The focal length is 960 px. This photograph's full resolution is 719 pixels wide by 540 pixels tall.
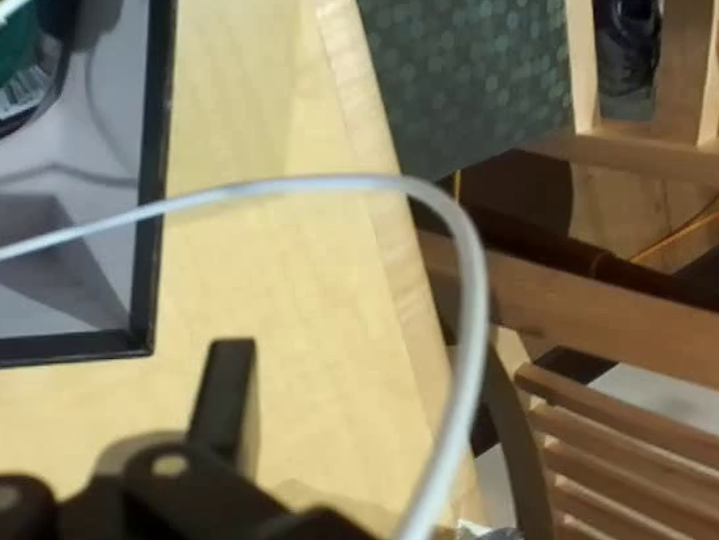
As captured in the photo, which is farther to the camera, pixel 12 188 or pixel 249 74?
pixel 249 74

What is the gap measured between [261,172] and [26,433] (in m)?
0.14

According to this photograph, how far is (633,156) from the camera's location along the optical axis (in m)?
0.86

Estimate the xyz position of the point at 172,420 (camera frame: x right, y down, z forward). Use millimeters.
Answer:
(-77, 62, 393)

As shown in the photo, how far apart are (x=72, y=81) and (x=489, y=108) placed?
1.725ft

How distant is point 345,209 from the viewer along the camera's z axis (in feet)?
1.34

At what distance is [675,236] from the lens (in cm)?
163.2

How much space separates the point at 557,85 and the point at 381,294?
1.609 ft

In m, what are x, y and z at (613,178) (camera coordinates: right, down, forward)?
(0.402, -0.144, 1.533)

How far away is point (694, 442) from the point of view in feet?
2.16

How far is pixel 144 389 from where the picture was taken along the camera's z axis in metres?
0.38

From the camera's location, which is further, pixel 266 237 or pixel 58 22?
pixel 266 237

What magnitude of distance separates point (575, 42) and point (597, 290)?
1.019 ft

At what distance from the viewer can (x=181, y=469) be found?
115 mm

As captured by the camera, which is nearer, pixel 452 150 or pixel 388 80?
pixel 388 80

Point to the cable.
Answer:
(472,308)

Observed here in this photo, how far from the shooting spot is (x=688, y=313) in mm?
591

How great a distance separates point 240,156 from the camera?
377 mm
